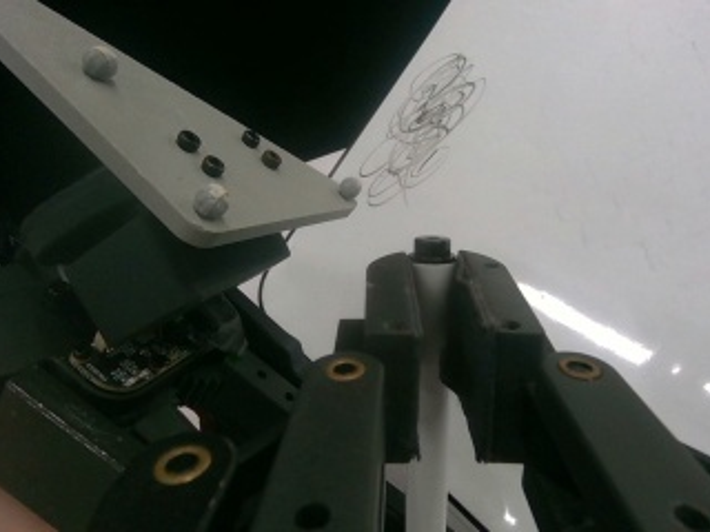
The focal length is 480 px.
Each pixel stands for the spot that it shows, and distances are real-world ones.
So how far is the point at (320, 340) from the point at (407, 162)? Straight-line distance, the point at (320, 340) to the point at (407, 162): 12.0 cm.
I'm wondering how far the point at (688, 162) is from the point at (453, 287). distance from the point at (453, 287) to the point at (688, 162) is roughly 17.2 cm
Estimate how far from the lens the point at (451, 80) is. Looking through the camera, the point at (451, 80) is about 30.3 cm away.
How far is the point at (451, 80) away from the point at (322, 349)? The vector from the point at (451, 80) to the point at (322, 349) has a length of 18.6 cm.
Work out how much farther the point at (322, 349) lies from the camera than the point at (688, 162) does. The point at (322, 349) sits deeper in the scene than the point at (688, 162), by 7.4 cm.
What's the range from the camera to the point at (320, 340)? Looking through the camera, the point at (320, 340) is about 28.3 cm away.
